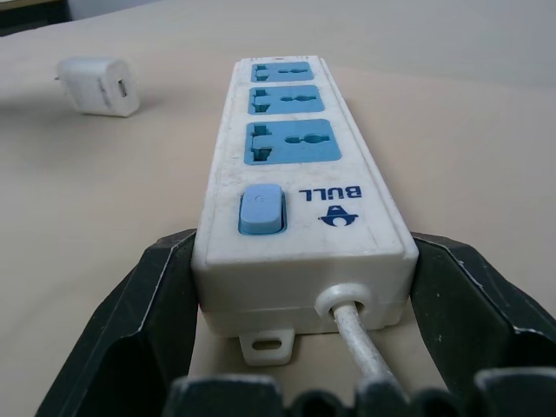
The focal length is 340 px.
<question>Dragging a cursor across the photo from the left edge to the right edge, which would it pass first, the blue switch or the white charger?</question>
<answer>the white charger</answer>
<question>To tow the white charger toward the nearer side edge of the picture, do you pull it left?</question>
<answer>yes</answer>
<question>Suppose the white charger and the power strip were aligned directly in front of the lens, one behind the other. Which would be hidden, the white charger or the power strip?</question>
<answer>the white charger</answer>
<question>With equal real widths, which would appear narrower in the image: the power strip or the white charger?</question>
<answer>the white charger</answer>
